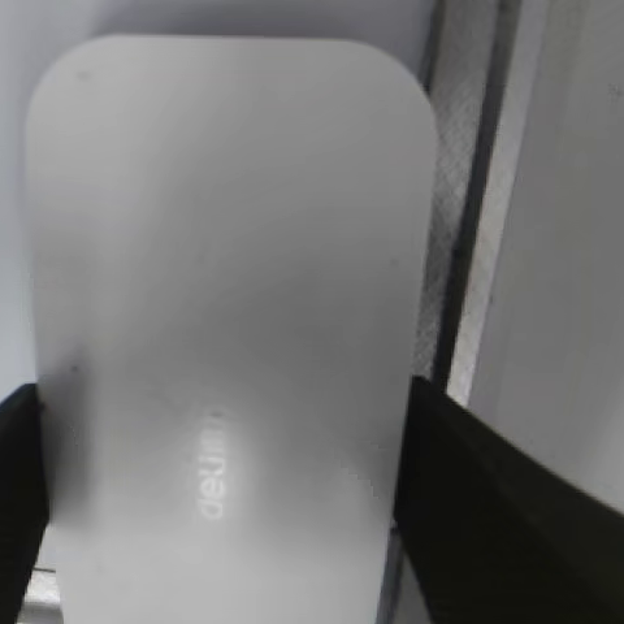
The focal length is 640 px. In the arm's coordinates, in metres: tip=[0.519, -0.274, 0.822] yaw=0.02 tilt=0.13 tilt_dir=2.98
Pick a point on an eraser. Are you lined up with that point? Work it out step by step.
Eraser: pixel (224, 325)
Where the gripper would land: (219, 422)
Gap right in the picture ≈ 0.003 m
Gap up in the picture ≈ 0.026 m
Picture right, in the arm's axes = (cos(yaw), sin(yaw)) = (cos(0.02), sin(0.02)) = (1.000, 0.020)
Picture up, in the arm's axes = (-sin(yaw), cos(yaw)) = (-0.020, 1.000)
Move = gap right × picture right + gap up × picture up = 0.003 × (1.000, 0.020) + 0.026 × (-0.020, 1.000) = (0.002, 0.026) m
New position = tip + move = (0.519, -0.274) + (0.002, 0.026) = (0.521, -0.248) m
Length of the move = √(0.002² + 0.026²) = 0.026 m
Lined up (within 0.02 m)? 0.026 ≥ 0.02, so no
